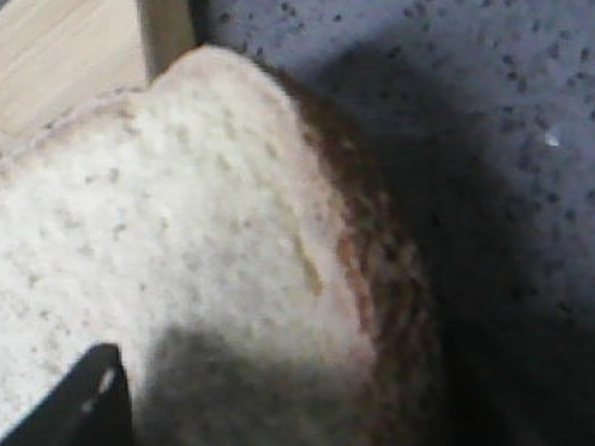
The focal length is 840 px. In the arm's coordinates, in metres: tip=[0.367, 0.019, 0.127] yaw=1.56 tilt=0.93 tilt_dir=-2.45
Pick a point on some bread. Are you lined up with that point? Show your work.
Bread: at (199, 222)
Spot straight below the gripper: (297, 399)
Offset right in the image ~ -0.012 m
Offset up in the image ~ 0.026 m
Image right, in the arm's axes = (cos(yaw), sin(yaw)) = (cos(1.56), sin(1.56)) = (0.011, 1.000)
Image up, in the arm's axes = (-sin(yaw), cos(yaw)) = (-1.000, 0.011)
Move = offset right * image right + offset up * image up = -0.012 * (0.011, 1.000) + 0.026 * (-1.000, 0.011) = (-0.026, -0.012) m
Goal = tip + move = (0.367, 0.019) + (-0.026, -0.012) = (0.341, 0.007) m
Length of the move = sqrt((-0.026)**2 + (-0.012)**2) = 0.029 m
Lined up (within 0.02 m)? 0.029 >= 0.02, so no
